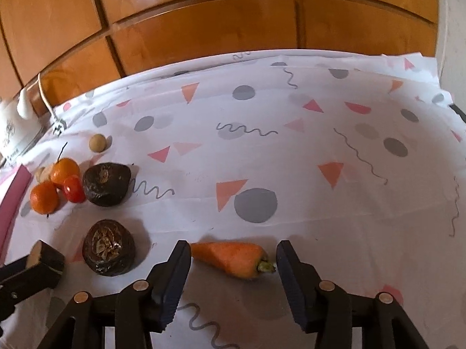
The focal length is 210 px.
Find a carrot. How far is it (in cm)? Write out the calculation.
Pixel: (244, 261)
Endpoints: (231, 275), (234, 241)
Size in the image = √((234 − 231)² + (275 − 241)²) = 34 px
Actual size ≈ 1.9 cm
Distance from the camera = focal length × actual size ÷ size in the image = 210 × 1.9 ÷ 34 = 11.7 cm
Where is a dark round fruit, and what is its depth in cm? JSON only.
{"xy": [109, 245], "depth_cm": 12.0}
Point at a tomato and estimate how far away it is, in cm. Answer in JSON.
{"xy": [73, 190], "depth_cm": 16.9}
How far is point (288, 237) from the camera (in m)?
0.129
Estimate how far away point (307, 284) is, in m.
0.076
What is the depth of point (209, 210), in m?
0.152
